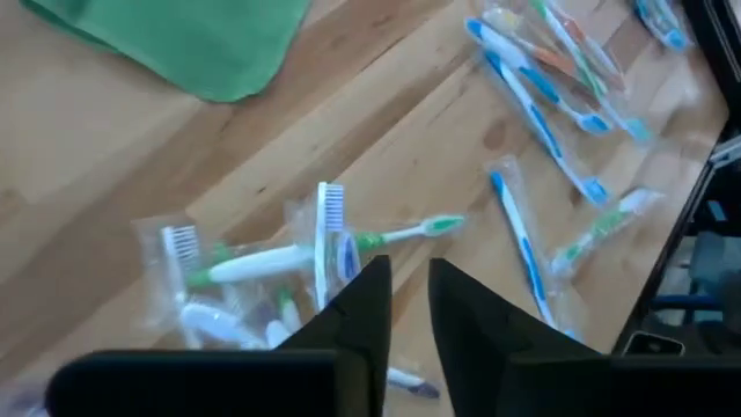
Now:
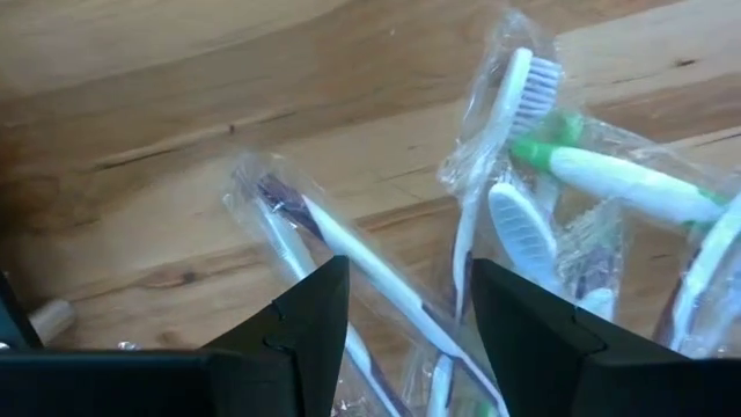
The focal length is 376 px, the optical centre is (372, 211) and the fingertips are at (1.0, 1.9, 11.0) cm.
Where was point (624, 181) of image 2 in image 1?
[257, 264]
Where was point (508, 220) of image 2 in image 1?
[202, 318]
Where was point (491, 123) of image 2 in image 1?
[170, 276]
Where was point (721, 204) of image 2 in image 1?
[311, 249]
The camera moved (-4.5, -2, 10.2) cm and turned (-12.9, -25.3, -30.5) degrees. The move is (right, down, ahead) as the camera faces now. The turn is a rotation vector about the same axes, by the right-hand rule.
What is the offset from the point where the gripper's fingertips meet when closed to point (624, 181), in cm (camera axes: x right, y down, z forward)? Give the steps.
Match in image 1: (257, 264)
Lens distortion: small
Without the rotation = (257, 264) rotated by (12.9, 25.3, 30.5) degrees = (431, 161)
Parallax in x = 431 - 624 = -193 px
Pixels from centre = 431 - 372 = 59 px
Depth = (focal length × move right - pixels from centre × move ahead) / parallax = (376 × (-4.5) - 59 × 10.2) / (-193) = (-1692 - 601.8) / (-193) = -2293.8 / (-193) = 11.9 cm
Right of the camera = (x - centre x) × depth / focal length = (624 - 372) × 11.9 / 376 = 8.0 cm
Down from the camera = (y - centre y) × depth / focal length = (181 - 211) × 11.9 / 376 = -0.9 cm
Offset = (right, down, depth) - fingertips = (8.0, -0.9, 11.9) - (1.0, 1.9, 11.0) = (7.0, -2.8, 0.9) cm
Between the fingers? no
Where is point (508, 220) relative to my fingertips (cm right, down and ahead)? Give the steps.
Match in image 1: (202, 318)
Lens distortion: small
Without the rotation = (202, 318) rotated by (12.9, 25.3, 30.5) degrees = (368, 179)
Parallax in x = 368 - 508 = -140 px
Pixels from centre = 368 - 372 = -4 px
Depth = (focal length × move right - pixels from centre × move ahead) / parallax = (376 × (-4.5) - (-4) × 10.2) / (-140) = (-1692 - (-40.8)) / (-140) = -1651.2 / (-140) = 11.8 cm
Right of the camera = (x - centre x) × depth / focal length = (508 - 372) × 11.8 / 376 = 4.3 cm
Down from the camera = (y - centre y) × depth / focal length = (220 - 211) × 11.8 / 376 = 0.3 cm
Offset = (right, down, depth) - fingertips = (4.3, 0.3, 11.8) - (1.0, 1.9, 11.0) = (3.3, -1.6, 0.8) cm
Between the fingers? maybe
